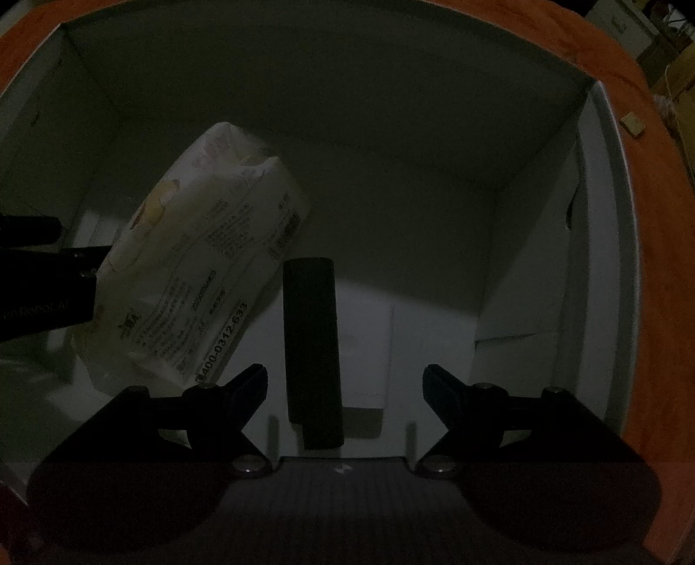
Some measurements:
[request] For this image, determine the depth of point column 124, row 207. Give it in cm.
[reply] Approx. 26cm
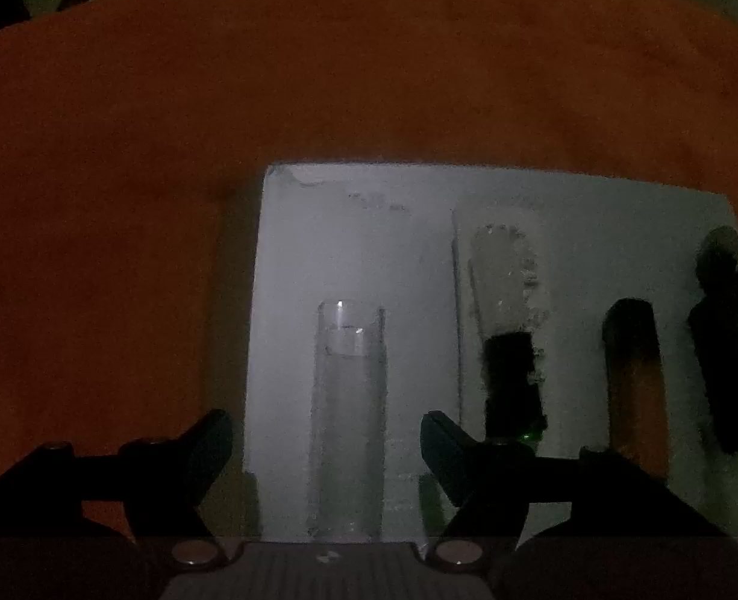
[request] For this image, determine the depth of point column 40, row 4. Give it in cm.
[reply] Approx. 110cm
